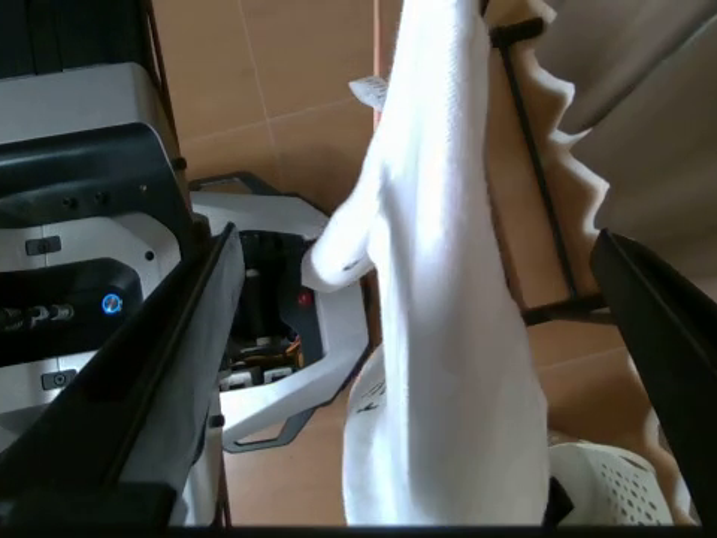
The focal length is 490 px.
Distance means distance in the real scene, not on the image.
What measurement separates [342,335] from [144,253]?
0.660 meters

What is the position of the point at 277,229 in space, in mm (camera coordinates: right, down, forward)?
(-184, -91, 1115)

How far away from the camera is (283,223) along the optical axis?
1120 mm

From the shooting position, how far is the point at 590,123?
44.68 inches

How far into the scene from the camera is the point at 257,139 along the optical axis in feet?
4.118

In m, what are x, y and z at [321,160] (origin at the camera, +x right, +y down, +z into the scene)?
(-0.092, -0.278, 1.244)

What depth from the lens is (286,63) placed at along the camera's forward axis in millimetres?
1254

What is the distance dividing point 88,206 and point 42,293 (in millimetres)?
75

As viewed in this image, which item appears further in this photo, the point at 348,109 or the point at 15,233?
the point at 348,109

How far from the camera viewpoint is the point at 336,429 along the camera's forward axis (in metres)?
1.228

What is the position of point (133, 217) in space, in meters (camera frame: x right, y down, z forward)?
(-0.175, -0.040, 0.384)

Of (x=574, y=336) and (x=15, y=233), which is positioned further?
(x=574, y=336)

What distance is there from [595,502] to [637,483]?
0.429 feet

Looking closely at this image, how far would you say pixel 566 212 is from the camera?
47.26 inches

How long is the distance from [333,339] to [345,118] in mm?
582

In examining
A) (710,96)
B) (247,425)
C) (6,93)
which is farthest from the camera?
(247,425)

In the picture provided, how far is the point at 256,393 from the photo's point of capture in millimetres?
1066

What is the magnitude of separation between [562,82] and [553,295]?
0.540m

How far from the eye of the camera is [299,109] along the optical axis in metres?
1.250

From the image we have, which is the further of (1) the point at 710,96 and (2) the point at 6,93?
(1) the point at 710,96

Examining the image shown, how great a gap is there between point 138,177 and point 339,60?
0.979 metres

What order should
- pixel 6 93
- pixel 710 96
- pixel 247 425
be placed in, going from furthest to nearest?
pixel 247 425, pixel 710 96, pixel 6 93

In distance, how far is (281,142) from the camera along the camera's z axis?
4.106 ft
